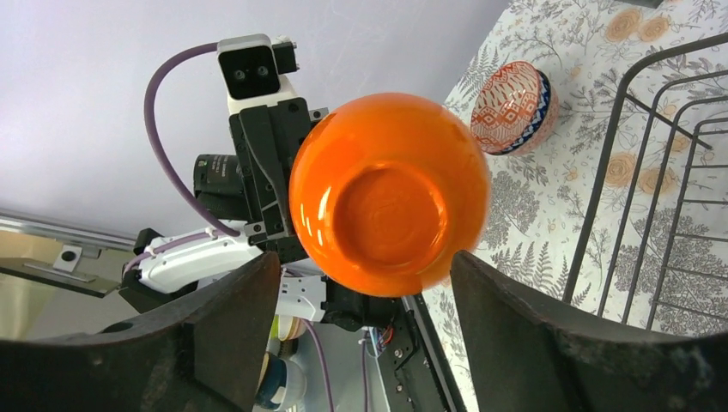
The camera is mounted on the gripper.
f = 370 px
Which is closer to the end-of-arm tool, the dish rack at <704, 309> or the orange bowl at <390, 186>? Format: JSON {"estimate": "orange bowl"}
